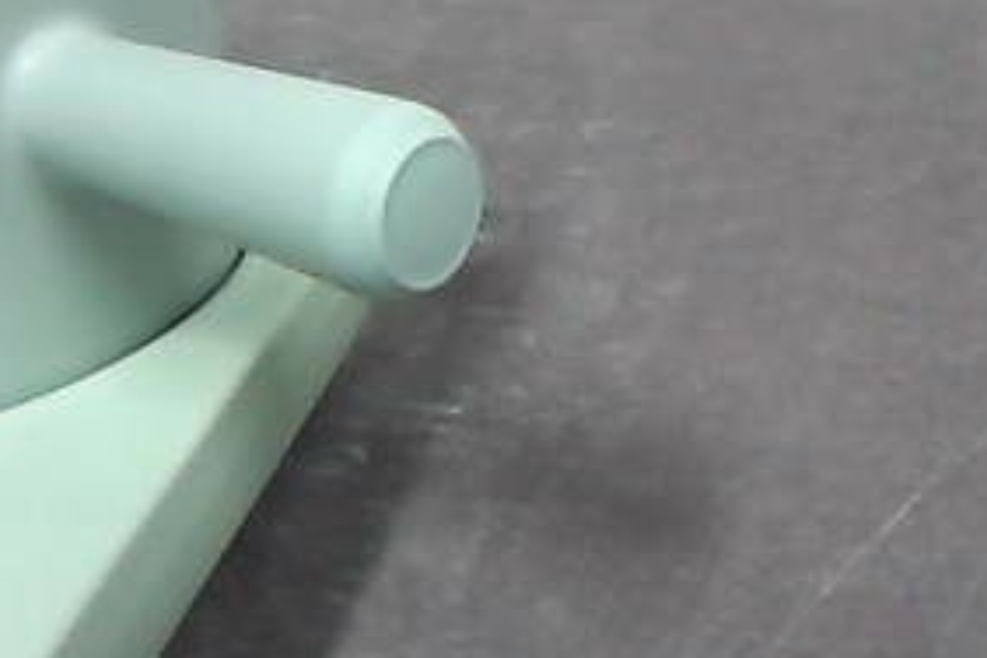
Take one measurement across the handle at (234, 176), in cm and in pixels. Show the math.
Actual size ≈ 2.7 cm
Edges: (216, 232), (268, 76)
Size in pixels = sqrt((268 - 216)^2 + (232 - 76)^2) = 164 px
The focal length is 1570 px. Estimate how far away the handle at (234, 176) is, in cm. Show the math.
Depth = focal length * actual size / size in pixels = 1570 * 2.7 / 164 = 25.8 cm
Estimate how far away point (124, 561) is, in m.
0.264
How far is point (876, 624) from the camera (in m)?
0.331
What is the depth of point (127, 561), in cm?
26.6
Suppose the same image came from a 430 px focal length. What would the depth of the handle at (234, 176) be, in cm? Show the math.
Depth = focal length * actual size / size in pixels = 430 * 2.7 / 164 = 7.1 cm
